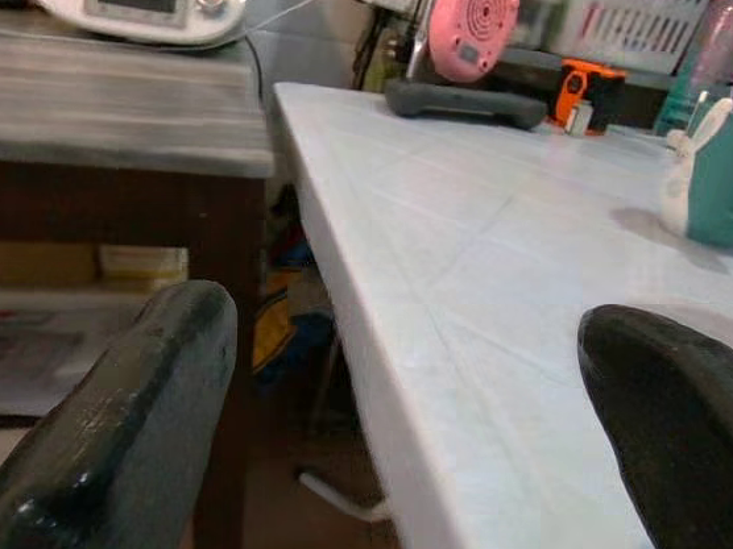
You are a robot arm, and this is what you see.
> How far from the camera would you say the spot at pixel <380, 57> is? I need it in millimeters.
909 mm.
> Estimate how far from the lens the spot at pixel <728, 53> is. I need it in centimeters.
78.1 cm.
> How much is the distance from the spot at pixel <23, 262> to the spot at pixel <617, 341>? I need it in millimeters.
1018 mm.
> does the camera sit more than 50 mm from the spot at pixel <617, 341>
Yep.
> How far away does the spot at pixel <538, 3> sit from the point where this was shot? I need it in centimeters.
75.7 cm.
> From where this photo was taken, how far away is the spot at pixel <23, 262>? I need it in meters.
0.897 m.
